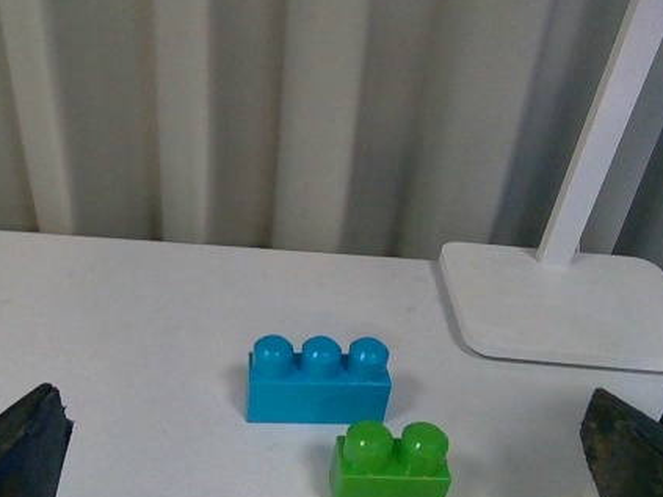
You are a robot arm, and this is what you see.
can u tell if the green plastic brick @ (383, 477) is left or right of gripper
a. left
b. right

b

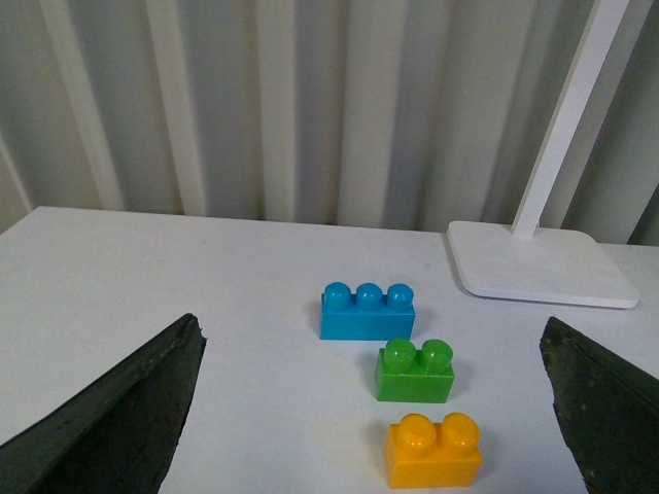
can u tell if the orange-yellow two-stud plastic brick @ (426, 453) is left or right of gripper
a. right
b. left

a

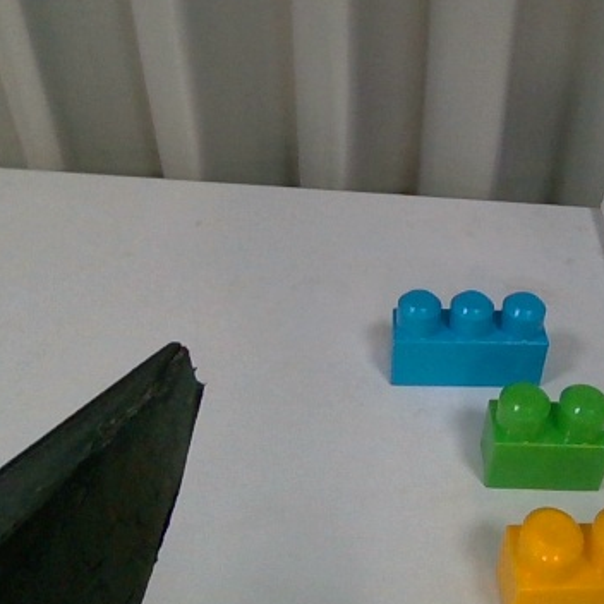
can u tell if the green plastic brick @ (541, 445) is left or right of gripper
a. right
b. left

a

